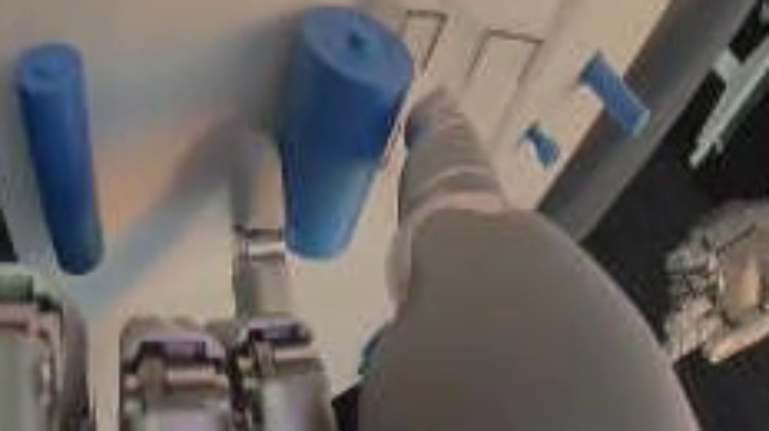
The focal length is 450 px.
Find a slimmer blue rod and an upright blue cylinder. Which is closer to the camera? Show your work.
Slimmer blue rod: at (54, 154), depth ~ 8.4 cm
Upright blue cylinder: at (343, 121), depth ~ 11.3 cm
Compare the depths: 8.4 < 11.3
Closer to the camera: slimmer blue rod
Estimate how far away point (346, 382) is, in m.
0.394
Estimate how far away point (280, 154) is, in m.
0.134
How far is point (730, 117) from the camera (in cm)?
122.1
